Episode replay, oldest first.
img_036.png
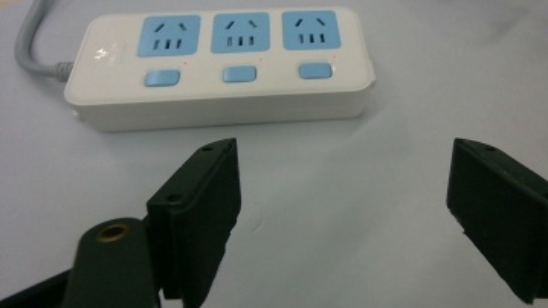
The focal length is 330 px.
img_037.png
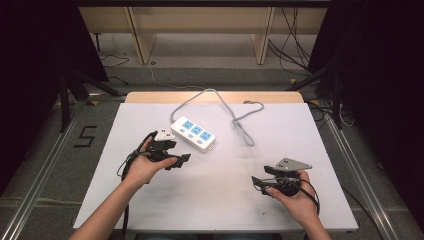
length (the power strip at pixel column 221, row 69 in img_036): 168mm.
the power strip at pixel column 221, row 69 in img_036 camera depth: 187mm.
